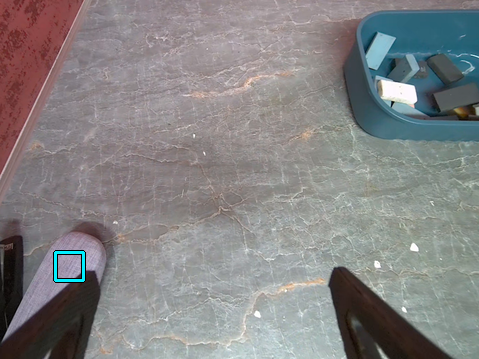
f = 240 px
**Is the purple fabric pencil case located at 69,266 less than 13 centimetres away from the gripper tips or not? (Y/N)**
N

